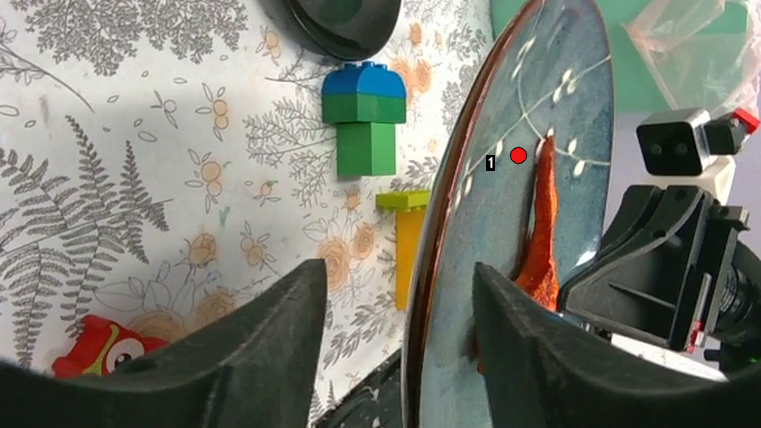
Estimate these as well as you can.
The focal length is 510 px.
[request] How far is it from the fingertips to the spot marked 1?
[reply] about 0.080 meters
